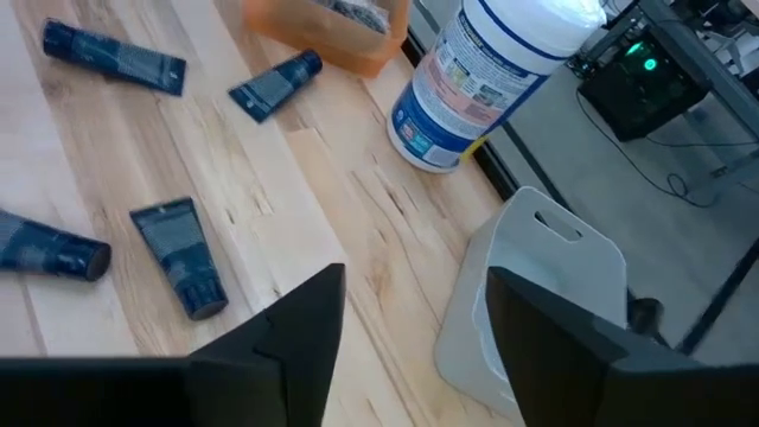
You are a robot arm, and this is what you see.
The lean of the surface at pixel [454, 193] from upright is 90°.
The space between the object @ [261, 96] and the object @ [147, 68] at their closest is 1.6 in.
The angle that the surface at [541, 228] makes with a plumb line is 5°.
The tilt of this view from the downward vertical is 37°.
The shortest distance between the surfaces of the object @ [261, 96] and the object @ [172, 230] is 4.4 in.
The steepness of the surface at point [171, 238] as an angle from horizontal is 17°.
